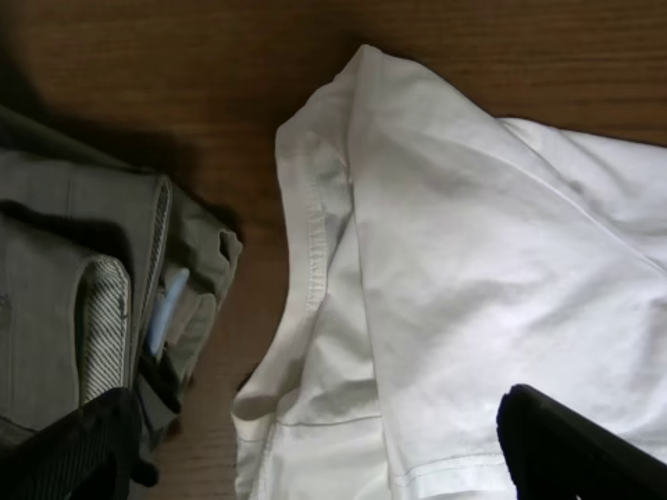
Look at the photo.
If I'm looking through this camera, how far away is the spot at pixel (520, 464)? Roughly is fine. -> 9cm
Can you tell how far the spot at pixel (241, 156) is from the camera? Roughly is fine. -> 27cm
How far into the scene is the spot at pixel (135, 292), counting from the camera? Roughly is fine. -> 21cm
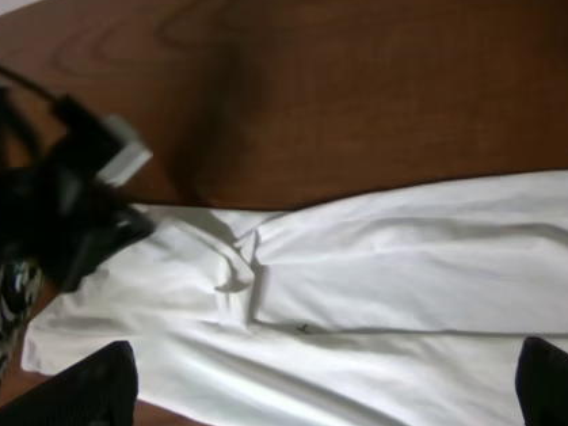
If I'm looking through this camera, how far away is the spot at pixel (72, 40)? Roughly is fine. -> 62cm
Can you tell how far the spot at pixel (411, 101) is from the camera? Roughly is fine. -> 37cm
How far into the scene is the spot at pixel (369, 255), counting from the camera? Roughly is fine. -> 37cm
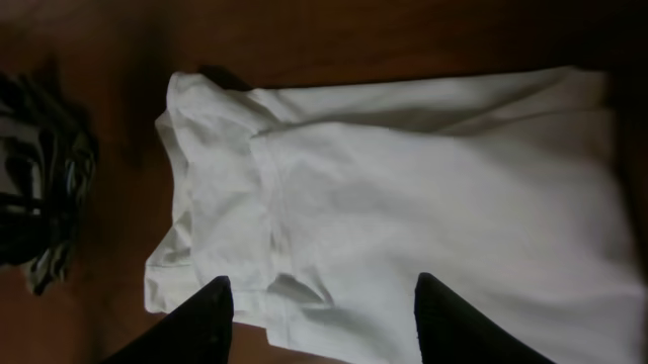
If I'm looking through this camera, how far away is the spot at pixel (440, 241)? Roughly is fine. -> 23cm
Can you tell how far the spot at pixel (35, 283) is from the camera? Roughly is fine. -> 49cm
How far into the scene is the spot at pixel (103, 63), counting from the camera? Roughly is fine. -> 47cm
